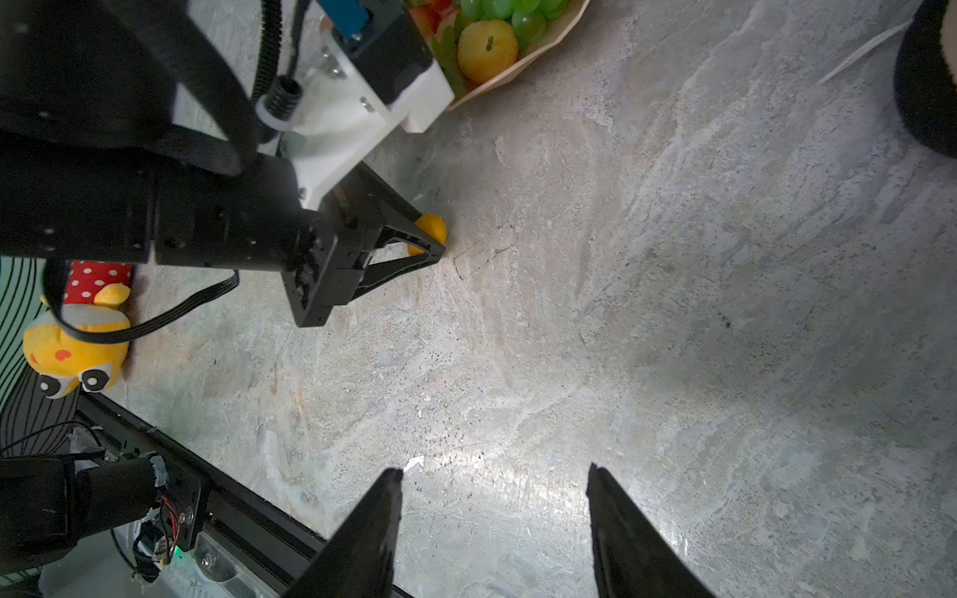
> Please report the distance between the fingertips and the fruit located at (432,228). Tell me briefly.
Around 19.5 cm, I'd say.
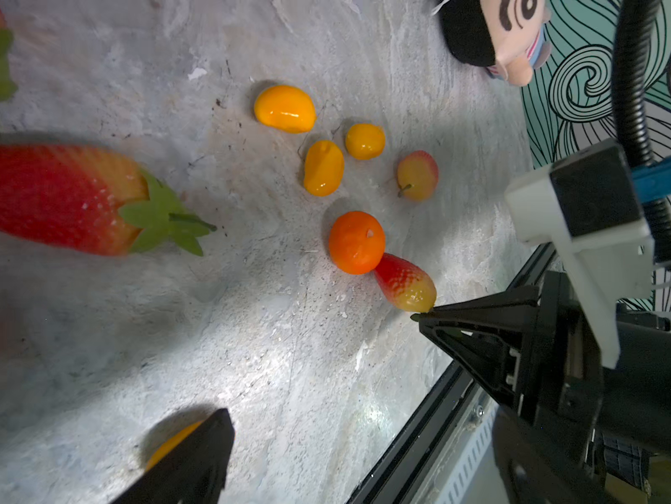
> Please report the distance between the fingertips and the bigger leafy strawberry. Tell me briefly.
Around 13.1 cm, I'd say.
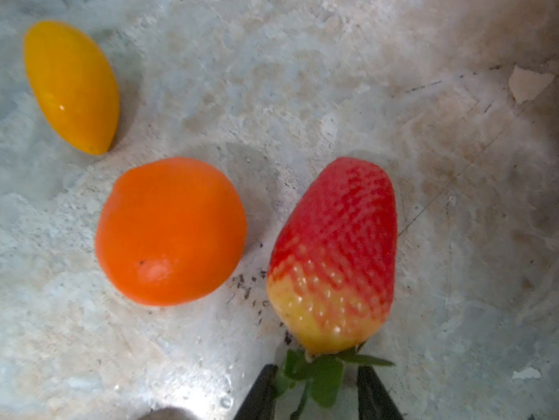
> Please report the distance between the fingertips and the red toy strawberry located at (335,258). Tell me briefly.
Around 5.0 cm, I'd say.
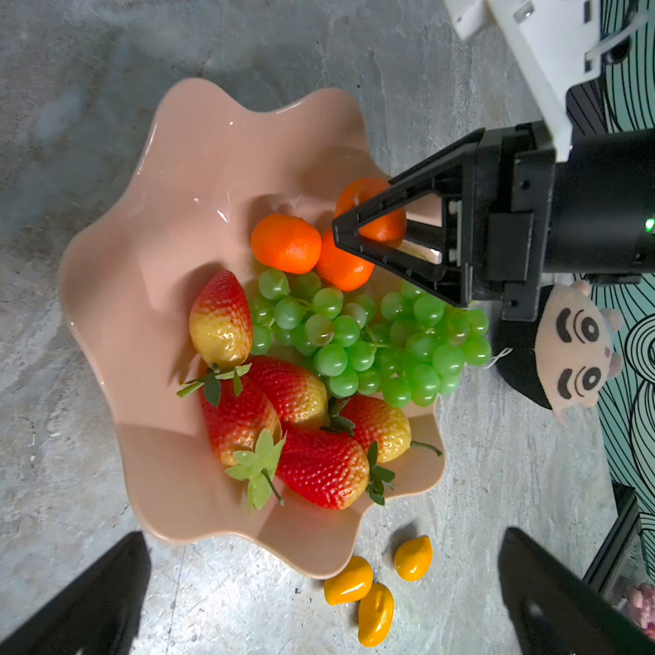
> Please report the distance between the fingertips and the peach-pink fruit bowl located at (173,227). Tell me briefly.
Around 16.4 cm, I'd say.
